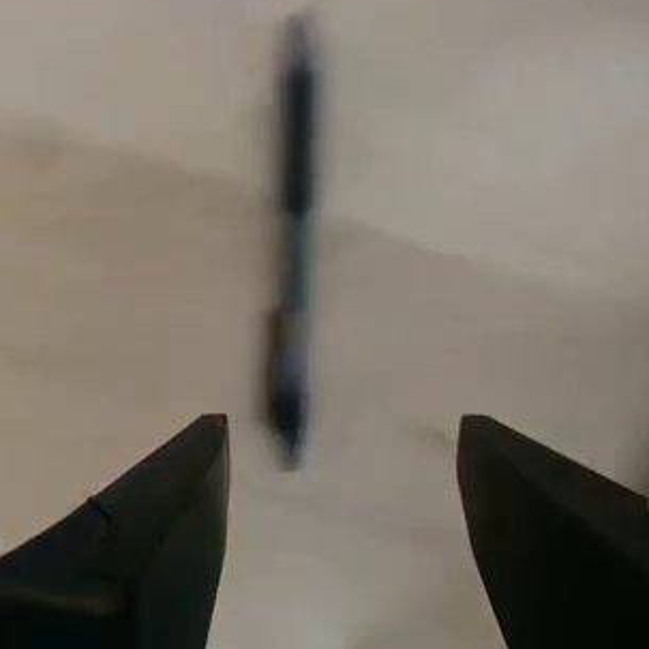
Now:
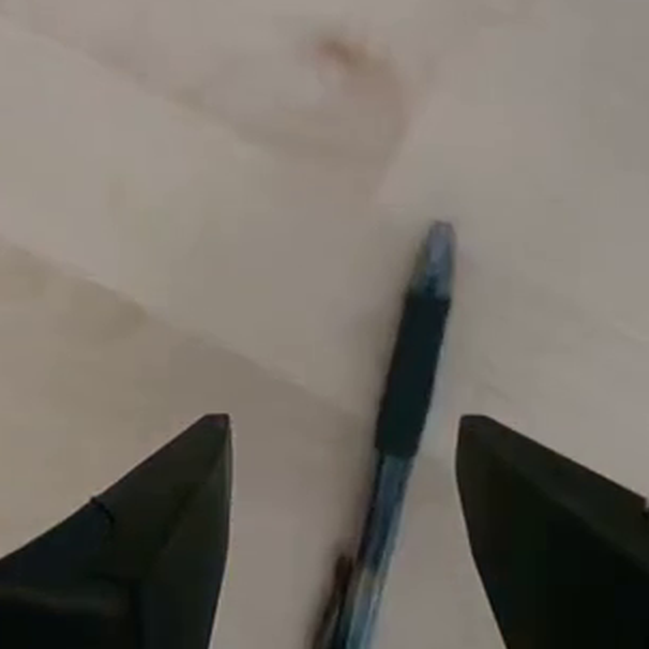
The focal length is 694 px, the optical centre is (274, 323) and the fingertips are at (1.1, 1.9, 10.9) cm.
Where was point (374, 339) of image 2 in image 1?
[263, 123]
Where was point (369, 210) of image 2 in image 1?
[238, 14]
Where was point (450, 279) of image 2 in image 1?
[315, 60]
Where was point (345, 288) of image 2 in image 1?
[231, 84]
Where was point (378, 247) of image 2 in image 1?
[251, 44]
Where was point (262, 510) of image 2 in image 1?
[197, 290]
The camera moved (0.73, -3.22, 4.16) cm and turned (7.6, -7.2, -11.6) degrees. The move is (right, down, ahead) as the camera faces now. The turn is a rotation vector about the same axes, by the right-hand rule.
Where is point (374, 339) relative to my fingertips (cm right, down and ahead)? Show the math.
In image 1: (263, 123)
Lens distortion: small
Without the rotation = (263, 123) rotated by (-7.6, 7.2, 11.6) degrees = (380, 228)
Disparity in y = 228 - 339 = -111 px
Pixels from centre = 228 - 323 = -95 px
Depth = (focal length × move down - pixels from centre × move ahead) / disparity = (694 × (-3.22) - (-95) × 4.16) / (-111) = (-2234.68 - (-395.2)) / (-111) = -1839.48 / (-111) = 16.6 cm
Right of the camera = (x - centre x) × depth / focal length = (374 - 274) × 16.6 / 694 = 2.4 cm
Down from the camera = (y - centre y) × depth / focal length = (339 - 323) × 16.6 / 694 = 0.4 cm
Offset = (right, down, depth) - fingertips = (2.4, 0.4, 16.6) - (1.1, 1.9, 10.9) = (1.3, -1.5, 5.7) cm
Between the fingers? no
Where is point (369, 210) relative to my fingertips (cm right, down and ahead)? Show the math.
In image 1: (238, 14)
Lens distortion: small
Without the rotation = (238, 14) rotated by (-7.6, 7.2, 11.6) degrees = (376, 124)
Disparity in y = 124 - 210 = -86 px
Pixels from centre = 124 - 323 = -199 px
Depth = (focal length × move down - pixels from centre × move ahead) / disparity = (694 × (-3.22) - (-199) × 4.16) / (-86) = (-2234.68 - (-827.84)) / (-86) = -1406.84 / (-86) = 16.4 cm
Right of the camera = (x - centre x) × depth / focal length = (369 - 274) × 16.4 / 694 = 2.2 cm
Down from the camera = (y - centre y) × depth / focal length = (210 - 323) × 16.4 / 694 = -2.7 cm
Offset = (right, down, depth) - fingertips = (2.2, -2.7, 16.4) - (1.1, 1.9, 10.9) = (1.1, -4.6, 5.5) cm
Between the fingers? no
